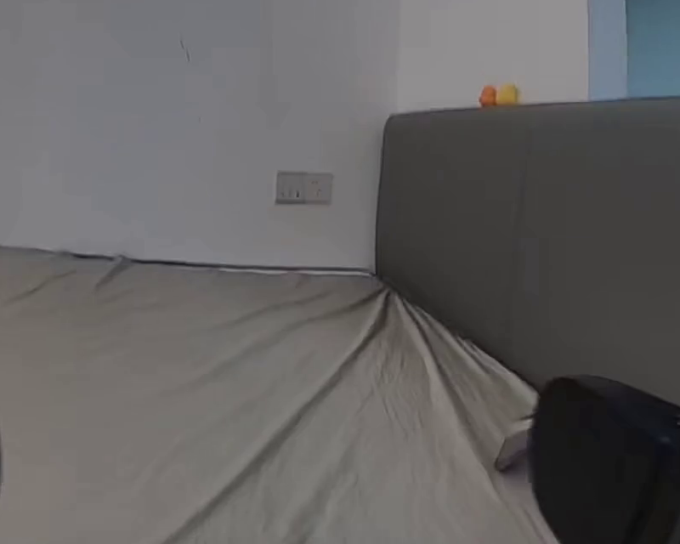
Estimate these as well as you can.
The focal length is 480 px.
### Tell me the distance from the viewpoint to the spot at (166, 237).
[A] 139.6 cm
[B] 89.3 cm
[A] 139.6 cm

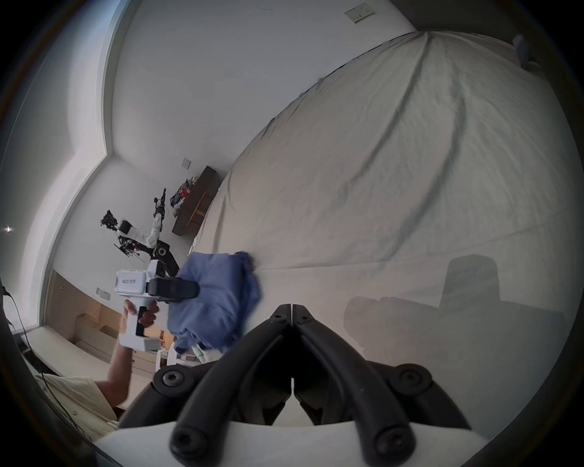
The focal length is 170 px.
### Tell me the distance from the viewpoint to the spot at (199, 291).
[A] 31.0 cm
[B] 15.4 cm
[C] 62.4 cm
[A] 31.0 cm

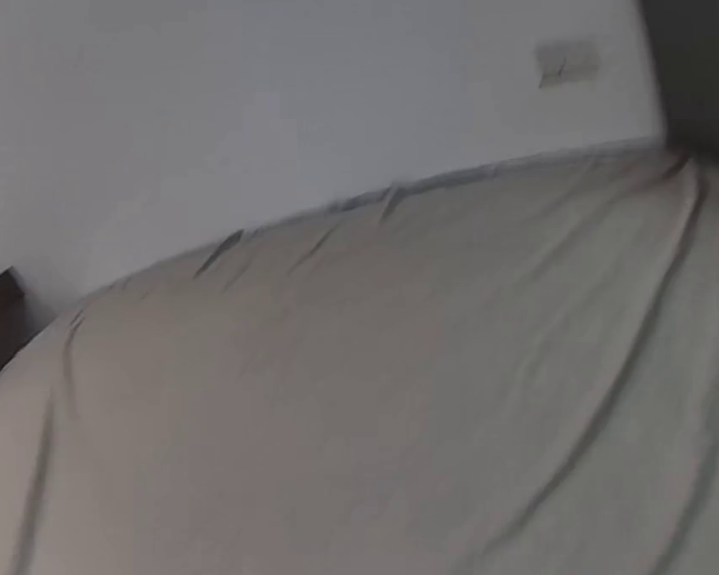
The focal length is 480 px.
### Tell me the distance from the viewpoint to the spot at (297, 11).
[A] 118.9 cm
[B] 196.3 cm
[A] 118.9 cm

